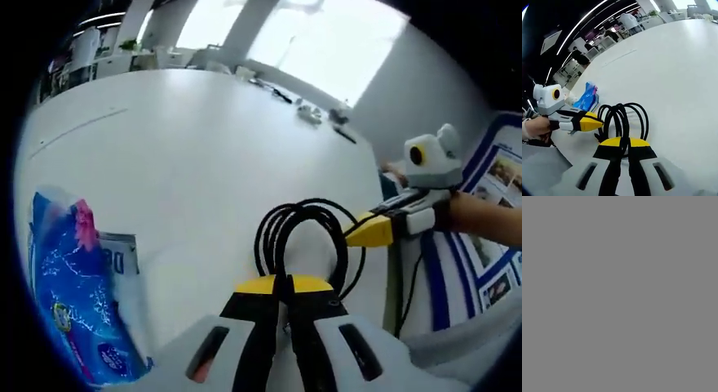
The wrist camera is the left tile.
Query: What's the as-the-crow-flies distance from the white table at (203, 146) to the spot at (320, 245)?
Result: It comes to 21.4 cm.
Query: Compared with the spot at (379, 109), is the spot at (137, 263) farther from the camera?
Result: No
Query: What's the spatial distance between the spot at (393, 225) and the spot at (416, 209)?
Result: The distance is about 3.5 cm.
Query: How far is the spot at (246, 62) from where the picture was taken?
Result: About 187.2 cm.
